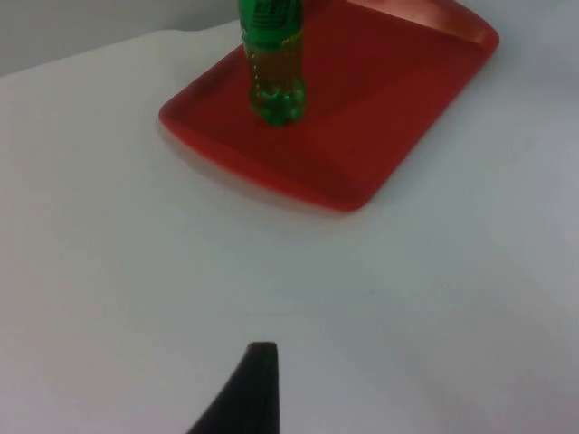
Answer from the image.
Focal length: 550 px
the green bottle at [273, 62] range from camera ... 537 mm
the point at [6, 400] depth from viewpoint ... 411 mm
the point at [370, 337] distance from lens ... 435 mm
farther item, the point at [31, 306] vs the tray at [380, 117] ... the tray at [380, 117]
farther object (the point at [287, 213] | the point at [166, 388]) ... the point at [287, 213]
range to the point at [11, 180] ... 560 mm
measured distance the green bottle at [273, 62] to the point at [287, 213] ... 147 mm
